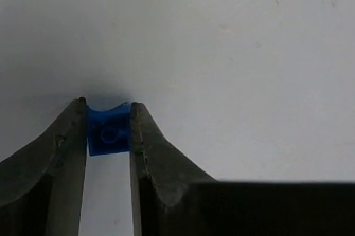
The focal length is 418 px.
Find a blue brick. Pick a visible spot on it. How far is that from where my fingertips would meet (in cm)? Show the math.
Where the fingertips would meet: at (107, 111), depth: about 14.9 cm
Blue brick: at (109, 134), depth: about 15.0 cm
Forward = object depth - fingertip depth = 15.0 - 14.9 = 0.1 cm
Right of the fingertips: about 0.1 cm
Down from the fingertips: about 0.9 cm
Straight-line distance = sqrt(forward^2 + right^2 + down^2) = sqrt(0.1^2 + 0.1^2 + 0.9^2) = 0.9 cm
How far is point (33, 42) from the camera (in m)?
0.143
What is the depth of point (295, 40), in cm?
15.1
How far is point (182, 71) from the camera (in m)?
0.151
